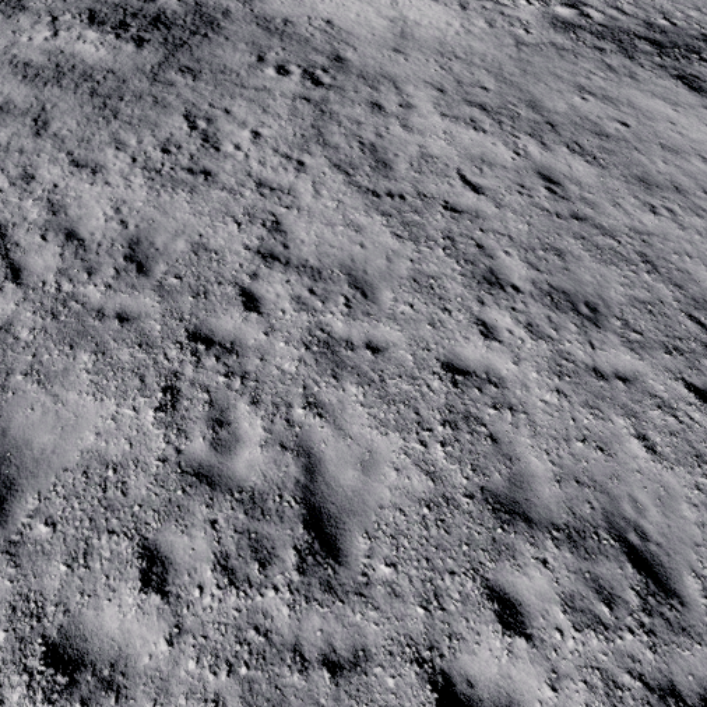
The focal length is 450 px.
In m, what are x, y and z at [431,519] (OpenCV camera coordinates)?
(1.02, 2.10, 5.89)

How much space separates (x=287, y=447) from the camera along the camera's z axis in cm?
638

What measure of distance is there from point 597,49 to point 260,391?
1736 centimetres

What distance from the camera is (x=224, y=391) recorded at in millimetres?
6842

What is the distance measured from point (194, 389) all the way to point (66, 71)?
1126 cm

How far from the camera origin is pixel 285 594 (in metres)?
5.42

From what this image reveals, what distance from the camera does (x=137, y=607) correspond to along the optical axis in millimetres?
5346

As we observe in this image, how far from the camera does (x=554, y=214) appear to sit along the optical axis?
9449 millimetres

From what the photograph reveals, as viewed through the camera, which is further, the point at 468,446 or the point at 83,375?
the point at 83,375

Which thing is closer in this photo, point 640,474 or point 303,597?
point 303,597

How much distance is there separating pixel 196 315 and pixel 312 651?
509 centimetres

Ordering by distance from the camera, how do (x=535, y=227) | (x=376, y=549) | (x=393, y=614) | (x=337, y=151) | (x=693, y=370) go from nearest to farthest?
(x=393, y=614)
(x=376, y=549)
(x=693, y=370)
(x=535, y=227)
(x=337, y=151)

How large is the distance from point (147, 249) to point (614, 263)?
912cm

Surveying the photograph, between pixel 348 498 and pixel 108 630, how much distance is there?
289 cm

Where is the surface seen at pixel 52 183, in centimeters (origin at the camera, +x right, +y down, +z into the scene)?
(-623, -357, 944)

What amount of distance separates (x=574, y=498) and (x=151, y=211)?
9052mm

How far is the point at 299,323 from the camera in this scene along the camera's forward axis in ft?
24.9

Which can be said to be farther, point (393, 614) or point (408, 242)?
point (408, 242)

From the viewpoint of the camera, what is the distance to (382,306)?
784cm

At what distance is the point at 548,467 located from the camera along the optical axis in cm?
629

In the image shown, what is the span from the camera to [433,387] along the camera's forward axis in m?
6.96

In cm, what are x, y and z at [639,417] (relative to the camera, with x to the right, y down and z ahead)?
(443, 96, 675)

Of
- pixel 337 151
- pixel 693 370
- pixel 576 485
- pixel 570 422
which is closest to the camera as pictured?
pixel 576 485
